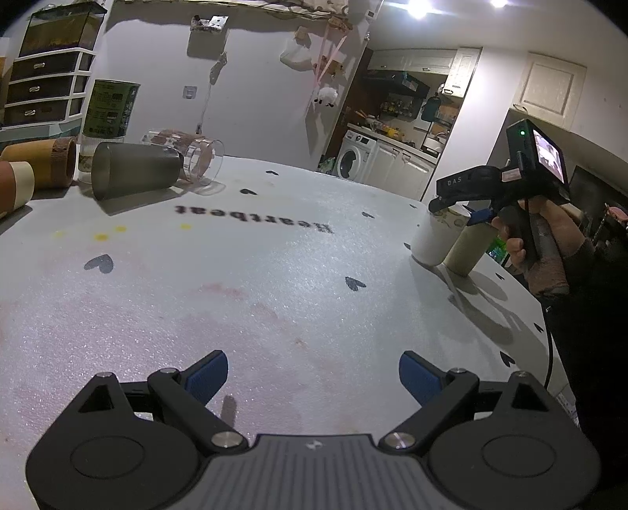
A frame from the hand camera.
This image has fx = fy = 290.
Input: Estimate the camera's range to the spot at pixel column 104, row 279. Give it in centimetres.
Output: 19.0 centimetres
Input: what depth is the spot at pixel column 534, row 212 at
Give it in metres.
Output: 0.235 metres
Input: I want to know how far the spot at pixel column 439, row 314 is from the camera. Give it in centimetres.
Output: 31.2 centimetres
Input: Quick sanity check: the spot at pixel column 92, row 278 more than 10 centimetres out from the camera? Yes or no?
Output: yes
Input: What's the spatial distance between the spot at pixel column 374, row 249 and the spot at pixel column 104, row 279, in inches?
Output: 13.1 inches
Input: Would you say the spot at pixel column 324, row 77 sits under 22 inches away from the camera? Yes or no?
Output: no
